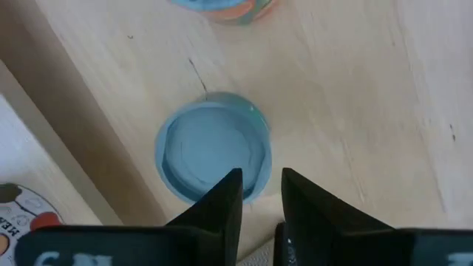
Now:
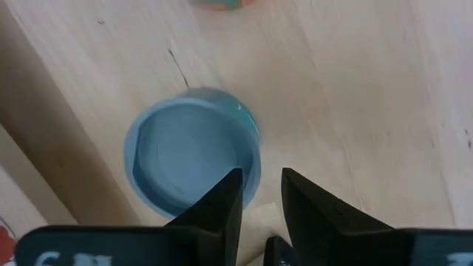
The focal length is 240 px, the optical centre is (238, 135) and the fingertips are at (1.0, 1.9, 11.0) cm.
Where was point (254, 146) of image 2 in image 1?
[265, 141]
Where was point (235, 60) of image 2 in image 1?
[247, 67]
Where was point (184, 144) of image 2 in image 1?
[204, 142]
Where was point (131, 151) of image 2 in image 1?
[163, 151]
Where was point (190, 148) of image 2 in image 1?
[209, 145]
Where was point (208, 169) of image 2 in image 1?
[227, 162]
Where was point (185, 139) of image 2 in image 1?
[205, 137]
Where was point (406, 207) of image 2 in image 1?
[400, 193]
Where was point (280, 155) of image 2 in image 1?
[287, 148]
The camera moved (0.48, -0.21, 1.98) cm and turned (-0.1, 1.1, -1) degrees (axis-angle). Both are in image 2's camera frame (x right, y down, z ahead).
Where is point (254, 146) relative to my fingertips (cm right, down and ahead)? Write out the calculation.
In image 1: (265, 141)
Lens distortion: small
Corrected for the turn = (265, 141) rotated by (0.1, -1.1, 1) degrees = (260, 141)
Parallax in x = 260 - 254 = 6 px, too small to triangulate
Estimated depth ~ 12.0 cm
Right of the camera = (x - centre x) * depth / focal length = (254 - 238) * 12.0 / 240 = 0.8 cm
Down from the camera = (y - centre y) * depth / focal length = (146 - 135) * 12.0 / 240 = 0.6 cm
From the fingertips = (right, down, depth) - fingertips = (0.8, 0.6, 12.0) - (1.0, 1.9, 11.0) = (-0.2, -1.3, 1.0) cm
Between the fingers? maybe
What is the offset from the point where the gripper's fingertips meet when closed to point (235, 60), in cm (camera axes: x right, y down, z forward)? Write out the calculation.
In image 1: (247, 67)
Lens distortion: small
Corrected for the turn = (247, 67) rotated by (0.1, -1.1, 1) degrees = (244, 67)
Parallax in x = 244 - 235 = 9 px, too small to triangulate
Estimated depth ~ 12.5 cm
Right of the camera = (x - centre x) * depth / focal length = (235 - 238) * 12.5 / 240 = -0.2 cm
Down from the camera = (y - centre y) * depth / focal length = (60 - 135) * 12.5 / 240 = -3.9 cm
From the fingertips = (right, down, depth) - fingertips = (-0.2, -3.9, 12.5) - (1.0, 1.9, 11.0) = (-1.2, -5.8, 1.5) cm
Between the fingers? no
